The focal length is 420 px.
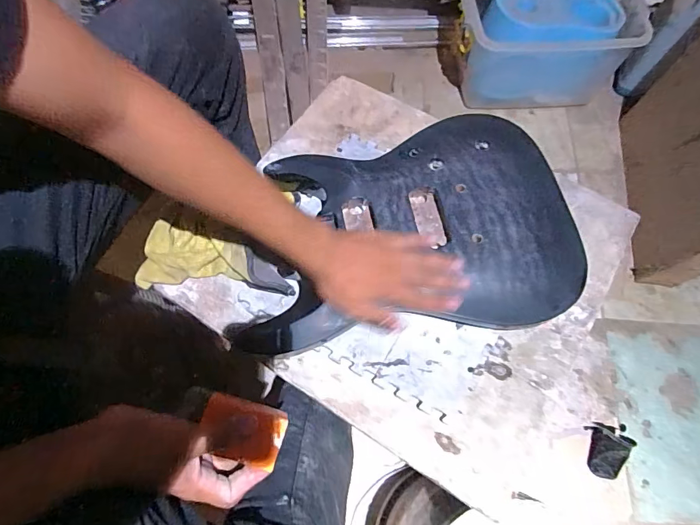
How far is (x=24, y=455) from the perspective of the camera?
1.027 ft

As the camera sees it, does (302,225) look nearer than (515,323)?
Yes

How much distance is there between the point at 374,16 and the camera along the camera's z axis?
1.26 m

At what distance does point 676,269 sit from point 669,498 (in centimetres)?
45.9

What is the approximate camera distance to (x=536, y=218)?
1.688 ft

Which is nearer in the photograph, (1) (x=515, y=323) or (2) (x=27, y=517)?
(2) (x=27, y=517)

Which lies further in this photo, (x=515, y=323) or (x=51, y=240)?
(x=515, y=323)

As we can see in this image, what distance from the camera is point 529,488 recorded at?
830 mm

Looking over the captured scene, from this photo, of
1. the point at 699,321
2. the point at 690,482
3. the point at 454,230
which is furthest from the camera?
the point at 699,321

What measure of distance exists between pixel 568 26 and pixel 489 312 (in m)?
0.88

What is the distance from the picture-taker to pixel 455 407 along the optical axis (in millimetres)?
491

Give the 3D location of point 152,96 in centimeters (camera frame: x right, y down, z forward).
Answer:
(-14.8, -12.5, 31.3)

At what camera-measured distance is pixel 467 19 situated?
41.39 inches

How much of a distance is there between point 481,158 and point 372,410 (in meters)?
0.35

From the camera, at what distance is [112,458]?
327 millimetres

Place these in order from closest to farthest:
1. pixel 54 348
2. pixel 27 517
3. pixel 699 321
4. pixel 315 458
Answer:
pixel 27 517 < pixel 54 348 < pixel 315 458 < pixel 699 321

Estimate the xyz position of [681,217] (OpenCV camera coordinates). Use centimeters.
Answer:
(70.4, -9.5, 88.8)

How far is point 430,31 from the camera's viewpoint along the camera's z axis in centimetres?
126.0

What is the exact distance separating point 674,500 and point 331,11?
151.0 cm

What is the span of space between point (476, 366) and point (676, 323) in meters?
0.73

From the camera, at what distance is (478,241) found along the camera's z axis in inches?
20.05

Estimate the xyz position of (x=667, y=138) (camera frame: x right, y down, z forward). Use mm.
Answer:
(724, -284, 955)

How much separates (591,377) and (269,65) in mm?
1082
